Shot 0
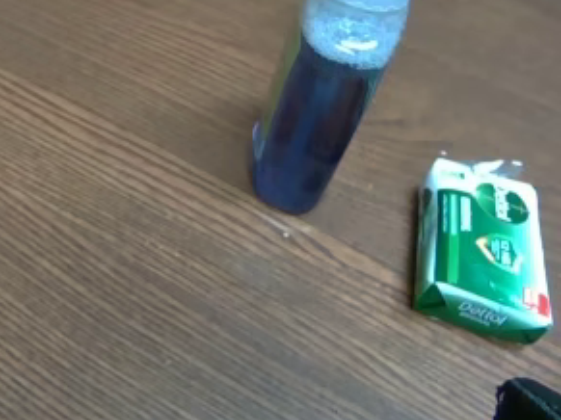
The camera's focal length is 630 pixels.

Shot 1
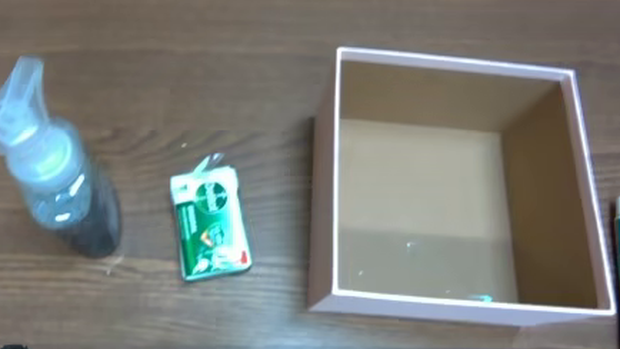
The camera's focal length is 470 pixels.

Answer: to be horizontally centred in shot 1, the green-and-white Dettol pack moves right.
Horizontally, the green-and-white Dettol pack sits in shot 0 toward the right.
